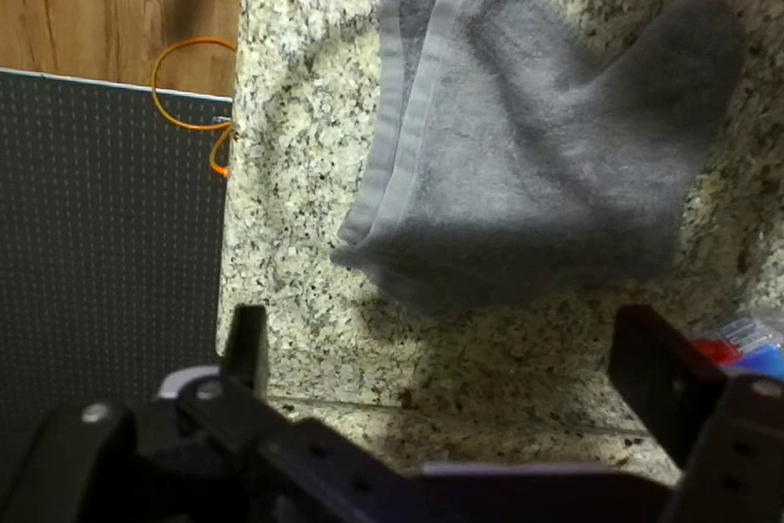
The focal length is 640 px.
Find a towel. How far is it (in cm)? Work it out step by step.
Position in the image: (529, 145)
Edge pixels: (376, 117), (696, 177)
Size in pixels = sqrt((696 - 376)**2 + (177 - 117)**2) = 326 px
Real size ~ 29.7 cm
Distance = focal length * real size / size in pixels = 640 * 29.7 / 326 = 58.3 cm
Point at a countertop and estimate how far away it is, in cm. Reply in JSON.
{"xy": [304, 171], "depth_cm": 57.3}
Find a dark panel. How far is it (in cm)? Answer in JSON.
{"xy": [51, 231], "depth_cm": 151.0}
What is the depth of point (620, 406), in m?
0.722
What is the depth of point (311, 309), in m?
0.650
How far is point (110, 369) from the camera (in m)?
1.725
